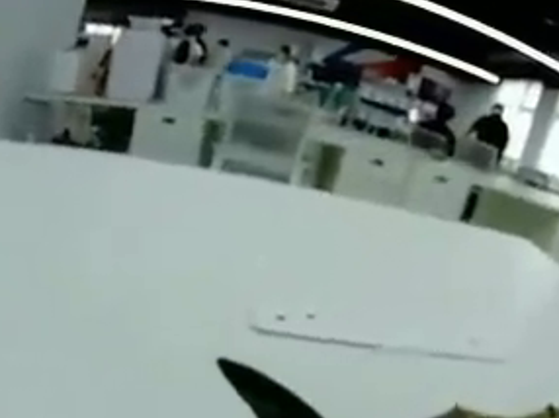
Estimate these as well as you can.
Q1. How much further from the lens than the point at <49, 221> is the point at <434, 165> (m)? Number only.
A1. 1.98

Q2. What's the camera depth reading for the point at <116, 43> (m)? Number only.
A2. 2.23

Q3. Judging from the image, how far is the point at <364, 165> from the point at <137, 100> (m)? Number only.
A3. 1.43

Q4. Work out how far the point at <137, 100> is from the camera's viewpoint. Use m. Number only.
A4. 2.36

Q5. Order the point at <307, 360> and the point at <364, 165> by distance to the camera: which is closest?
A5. point at <307, 360>

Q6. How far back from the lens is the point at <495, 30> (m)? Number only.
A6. 4.62

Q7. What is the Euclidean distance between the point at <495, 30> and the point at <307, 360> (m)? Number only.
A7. 5.69

